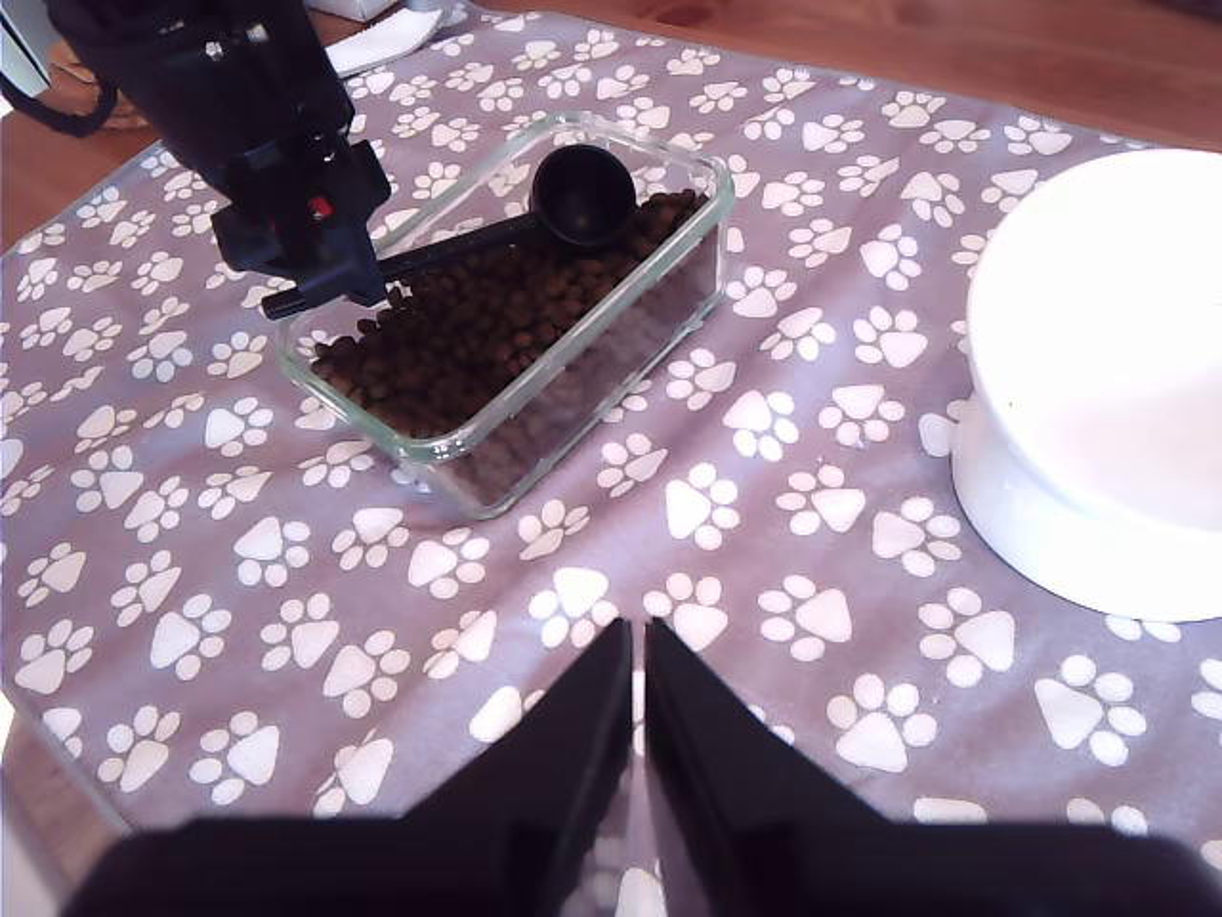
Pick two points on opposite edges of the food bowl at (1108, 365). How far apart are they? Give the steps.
True size ≈ 14.4 cm
Opposite edges: (1086, 163), (1086, 606)
Size in the image = 606 - 163 = 443 px
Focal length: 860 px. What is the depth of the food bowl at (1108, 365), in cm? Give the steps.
Depth = focal length × true size / size in the image = 860 × 14.4 / 443 = 28.0 cm
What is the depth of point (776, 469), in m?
0.345
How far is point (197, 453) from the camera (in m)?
0.412
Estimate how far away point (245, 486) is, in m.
0.390
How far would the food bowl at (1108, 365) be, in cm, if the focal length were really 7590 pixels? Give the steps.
Depth = focal length × true size / size in the image = 7590 × 14.4 / 443 = 246.7 cm
